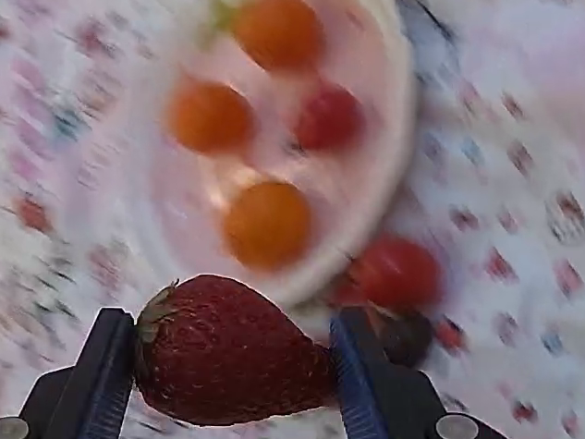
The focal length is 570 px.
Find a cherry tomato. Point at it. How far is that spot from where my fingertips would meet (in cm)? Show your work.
Where the fingertips would meet: at (236, 335), depth: about 12.9 cm
Cherry tomato: at (329, 120), depth: about 25.8 cm
Forward = object depth - fingertip depth = 25.8 - 12.9 = 12.9 cm
Right of the fingertips: about 4.4 cm
Down from the fingertips: about -6.3 cm
Straight-line distance = sqrt(forward^2 + right^2 + down^2) = sqrt(12.9^2 + 4.4^2 + (-6.3)^2) = 15.0 cm
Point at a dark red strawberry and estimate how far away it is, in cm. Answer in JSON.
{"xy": [221, 354], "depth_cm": 11.4}
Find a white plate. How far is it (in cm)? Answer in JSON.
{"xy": [180, 191], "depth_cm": 34.9}
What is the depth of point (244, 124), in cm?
30.6
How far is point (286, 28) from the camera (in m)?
0.279
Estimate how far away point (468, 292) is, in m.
0.203
